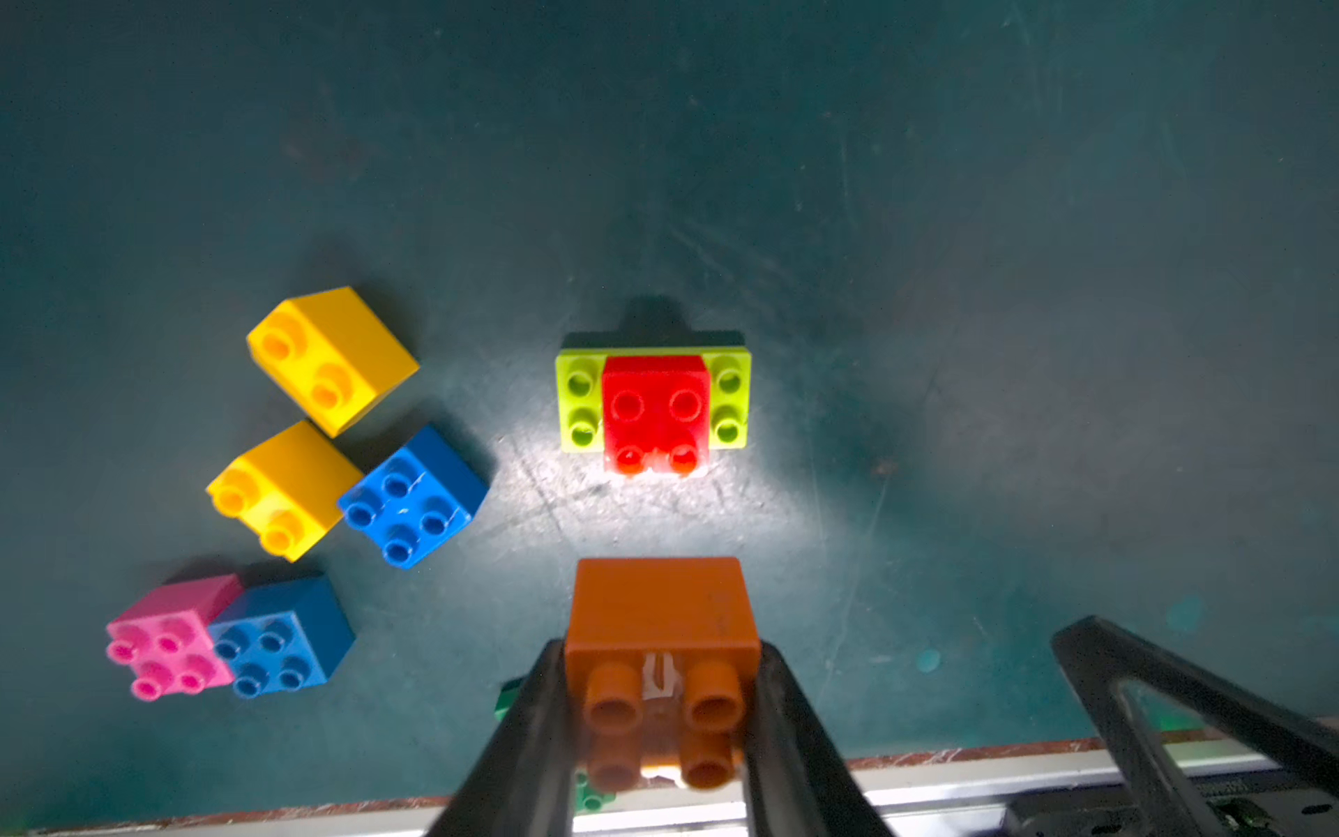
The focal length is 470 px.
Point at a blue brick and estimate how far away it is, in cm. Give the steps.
Position in the image: (415, 501)
Edges: (382, 465), (447, 539)
Span in the image = √((447 − 382)² + (539 − 465)²) = 98 px
Actual span ≈ 3.0 cm
Depth = focal length × actual span ÷ span in the image = 470 × 3.0 ÷ 98 = 14.4 cm
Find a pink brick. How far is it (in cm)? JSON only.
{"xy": [160, 632], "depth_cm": 16.1}
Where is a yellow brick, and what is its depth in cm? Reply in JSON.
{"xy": [323, 344], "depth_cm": 12.8}
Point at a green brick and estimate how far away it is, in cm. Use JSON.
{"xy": [727, 361], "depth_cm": 14.7}
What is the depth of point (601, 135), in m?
0.137
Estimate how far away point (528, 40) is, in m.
0.130
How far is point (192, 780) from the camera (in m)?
0.210
